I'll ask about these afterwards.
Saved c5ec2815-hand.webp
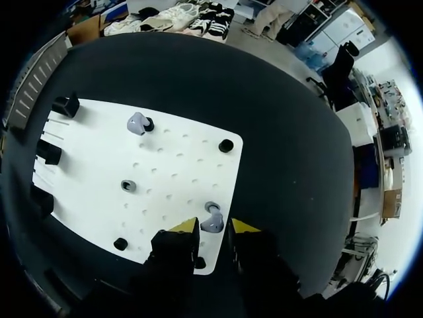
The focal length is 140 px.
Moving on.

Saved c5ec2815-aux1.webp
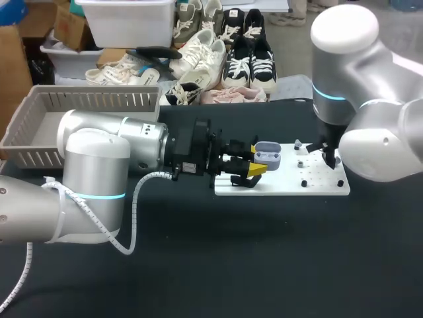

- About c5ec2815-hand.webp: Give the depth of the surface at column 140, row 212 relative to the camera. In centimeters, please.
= 11.3
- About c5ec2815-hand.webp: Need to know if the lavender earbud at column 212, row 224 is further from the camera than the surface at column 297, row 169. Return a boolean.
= false
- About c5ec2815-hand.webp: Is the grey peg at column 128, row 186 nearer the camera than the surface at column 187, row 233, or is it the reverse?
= surface at column 187, row 233
